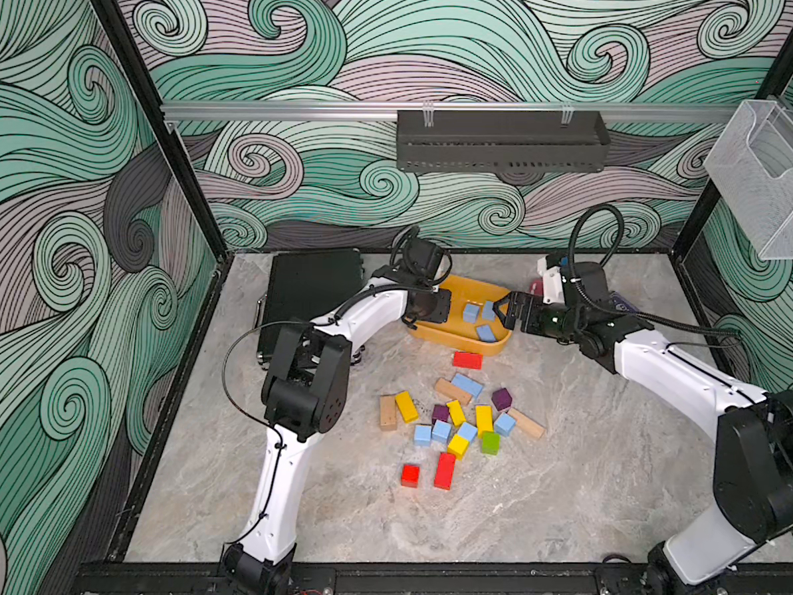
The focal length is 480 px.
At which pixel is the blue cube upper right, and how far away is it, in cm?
(505, 423), 91.2 cm
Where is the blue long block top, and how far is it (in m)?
(467, 383), 0.980 m
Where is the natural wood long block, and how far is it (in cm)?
(527, 423), 92.8 cm
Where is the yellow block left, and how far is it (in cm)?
(405, 400), 96.1 cm
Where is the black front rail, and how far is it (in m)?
(551, 580), 0.769 m
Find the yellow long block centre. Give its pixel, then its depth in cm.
(484, 418), 93.7 cm
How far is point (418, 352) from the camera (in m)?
1.047
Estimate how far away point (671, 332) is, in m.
1.092
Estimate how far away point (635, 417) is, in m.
0.946
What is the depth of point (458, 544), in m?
0.799
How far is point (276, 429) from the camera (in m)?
0.601
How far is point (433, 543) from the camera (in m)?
0.801
